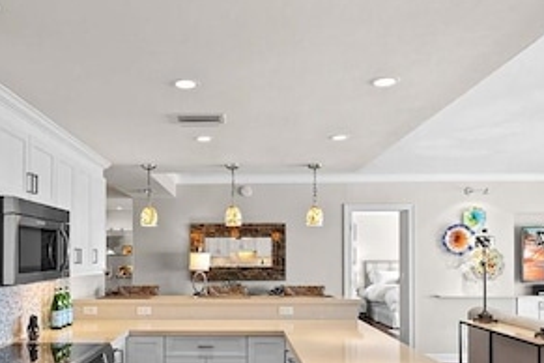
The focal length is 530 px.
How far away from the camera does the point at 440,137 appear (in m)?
5.20

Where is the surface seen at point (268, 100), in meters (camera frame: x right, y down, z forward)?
(-0.03, -0.42, 2.91)

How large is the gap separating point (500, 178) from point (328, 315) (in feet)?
13.7

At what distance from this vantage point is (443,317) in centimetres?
725

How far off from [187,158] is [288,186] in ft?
9.02

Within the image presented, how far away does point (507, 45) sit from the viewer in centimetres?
221

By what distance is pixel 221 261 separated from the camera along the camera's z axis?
22.8ft

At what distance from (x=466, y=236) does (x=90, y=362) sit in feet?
19.5

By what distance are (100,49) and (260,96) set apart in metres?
0.95

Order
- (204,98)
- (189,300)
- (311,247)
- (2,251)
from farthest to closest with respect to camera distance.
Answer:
(311,247) → (189,300) → (204,98) → (2,251)

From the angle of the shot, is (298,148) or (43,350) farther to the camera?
(298,148)

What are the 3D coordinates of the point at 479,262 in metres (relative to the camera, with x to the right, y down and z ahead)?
(2.27, 0.94, 6.03)

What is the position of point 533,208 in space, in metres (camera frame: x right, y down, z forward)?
(3.54, 0.42, 7.61)

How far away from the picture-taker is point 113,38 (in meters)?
2.02

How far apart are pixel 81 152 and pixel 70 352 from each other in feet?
5.52

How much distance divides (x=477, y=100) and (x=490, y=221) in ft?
13.0

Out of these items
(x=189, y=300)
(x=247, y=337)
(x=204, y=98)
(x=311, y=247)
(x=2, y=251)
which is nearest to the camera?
(x=2, y=251)

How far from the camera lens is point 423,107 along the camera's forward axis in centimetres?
308

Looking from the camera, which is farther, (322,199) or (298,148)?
(322,199)

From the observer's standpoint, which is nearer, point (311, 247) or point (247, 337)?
point (247, 337)

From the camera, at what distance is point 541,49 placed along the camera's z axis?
3070 mm

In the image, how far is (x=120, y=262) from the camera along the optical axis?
275 inches

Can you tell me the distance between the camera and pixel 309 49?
7.24ft
